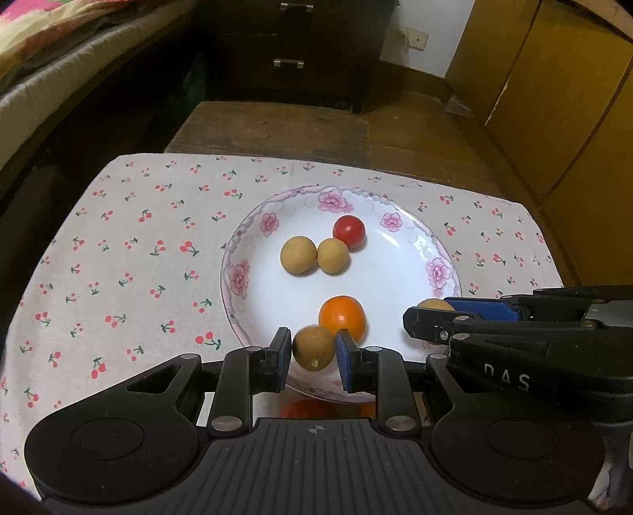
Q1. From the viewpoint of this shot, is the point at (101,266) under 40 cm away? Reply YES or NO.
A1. YES.

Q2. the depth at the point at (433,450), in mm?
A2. 50 mm.

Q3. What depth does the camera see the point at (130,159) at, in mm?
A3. 301 mm.

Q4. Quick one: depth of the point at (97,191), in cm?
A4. 26.3 cm.

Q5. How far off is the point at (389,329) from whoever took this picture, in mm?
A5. 225 mm.

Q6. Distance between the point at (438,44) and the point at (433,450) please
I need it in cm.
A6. 148.6 cm.

